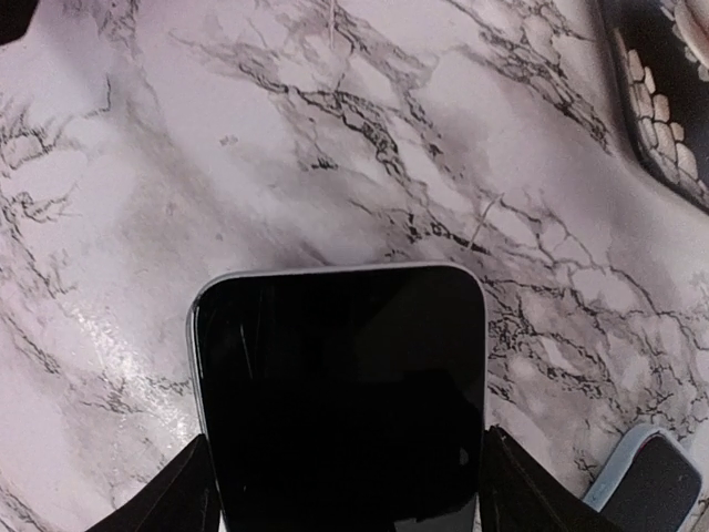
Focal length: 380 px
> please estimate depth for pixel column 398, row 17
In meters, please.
approximately 0.122 meters
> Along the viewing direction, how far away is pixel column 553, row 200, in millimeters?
approximately 120 millimeters
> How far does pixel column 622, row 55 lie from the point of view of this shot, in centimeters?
approximately 9.8 centimeters
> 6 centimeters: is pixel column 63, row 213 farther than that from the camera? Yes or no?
yes
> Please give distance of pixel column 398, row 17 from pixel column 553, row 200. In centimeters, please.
approximately 8.8 centimeters
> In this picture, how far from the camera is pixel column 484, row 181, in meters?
approximately 0.119 meters
